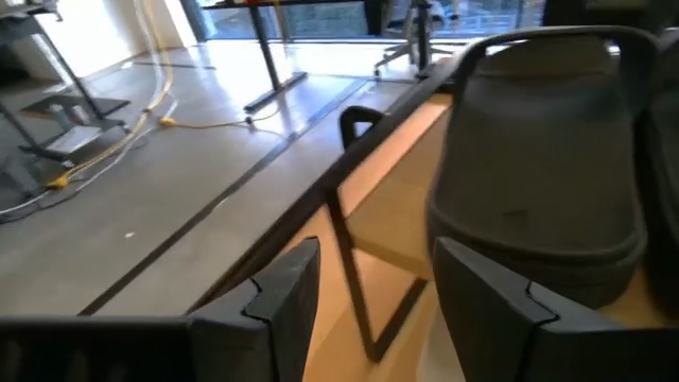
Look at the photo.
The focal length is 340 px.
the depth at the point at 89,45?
The depth is 402.4 centimetres.
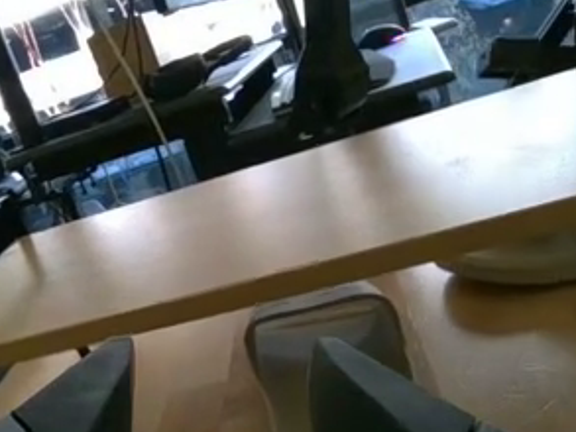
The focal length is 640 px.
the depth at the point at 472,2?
The depth is 294.1 centimetres.
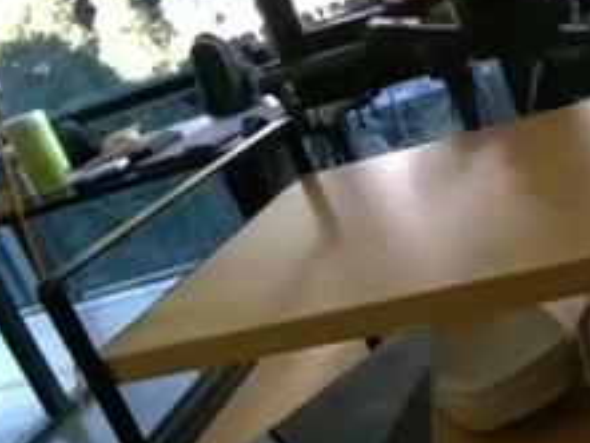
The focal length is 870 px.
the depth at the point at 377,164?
The depth is 46.2 centimetres.
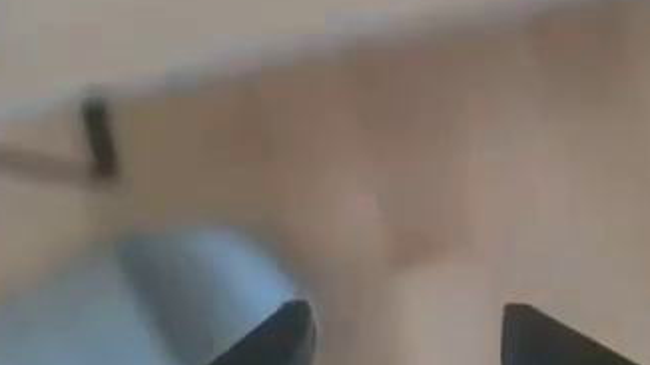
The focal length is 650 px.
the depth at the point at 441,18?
The depth is 32.5 centimetres.
